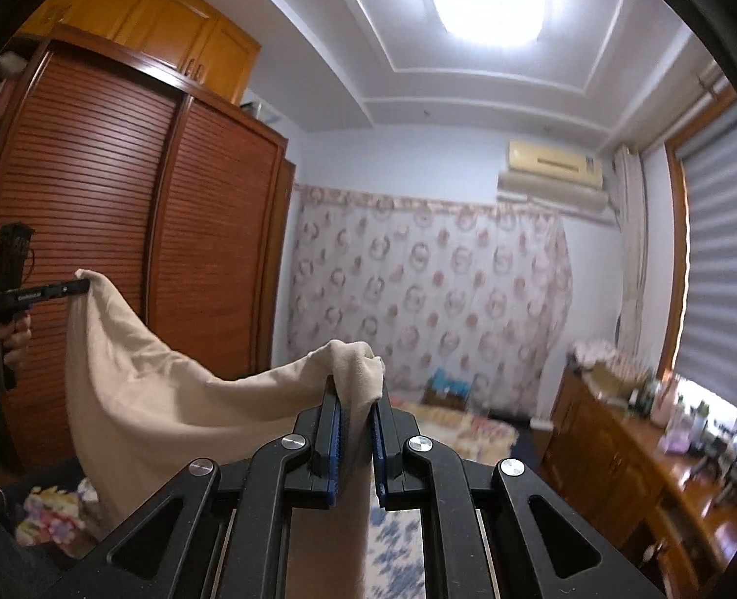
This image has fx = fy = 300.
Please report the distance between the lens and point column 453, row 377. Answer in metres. 2.171 metres
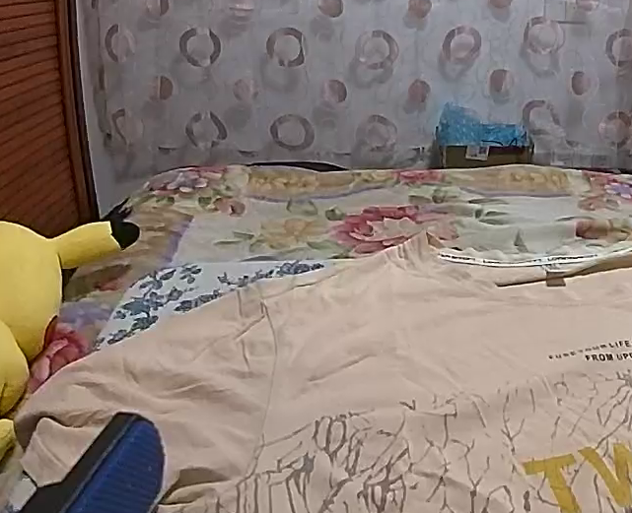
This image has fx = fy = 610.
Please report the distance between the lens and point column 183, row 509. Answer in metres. 0.262 metres
